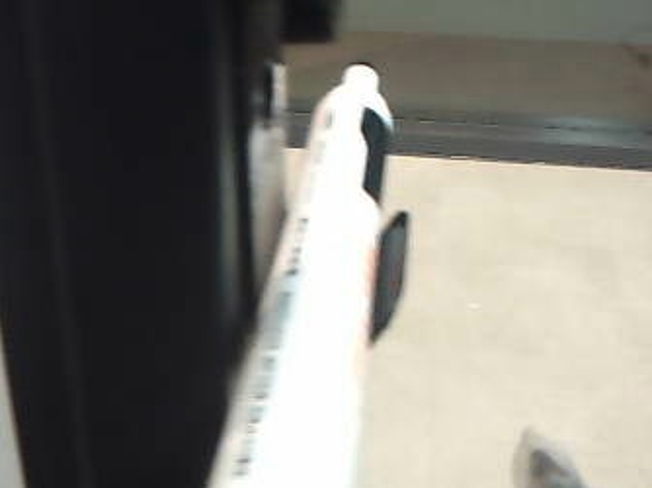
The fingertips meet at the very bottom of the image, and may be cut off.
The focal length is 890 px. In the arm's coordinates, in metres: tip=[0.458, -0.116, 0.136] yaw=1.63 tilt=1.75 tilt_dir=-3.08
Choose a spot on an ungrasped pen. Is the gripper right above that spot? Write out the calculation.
Ungrasped pen: at (311, 323)
Going straight down, the gripper lands at: (238, 467)
Gap right in the picture ≈ 0.007 m
Gap up in the picture ≈ 0.018 m
Picture right, in the arm's axes = (cos(yaw), sin(yaw)) = (cos(1.63), sin(1.63)) = (-0.059, 0.998)
Picture up, in the arm's axes = (-sin(yaw), cos(yaw)) = (-0.998, -0.059)
Move = gap right × picture right + gap up × picture up = 0.007 × (-0.059, 0.998) + 0.018 × (-0.998, -0.059) = (-0.018, 0.006) m
New position = tip + move = (0.458, -0.116) + (-0.018, 0.006) = (0.440, -0.110) m
Length of the move = √((-0.018)² + 0.006²) = 0.019 m
Lined up (within 0.02 m)? 0.019 < 0.02, so yes
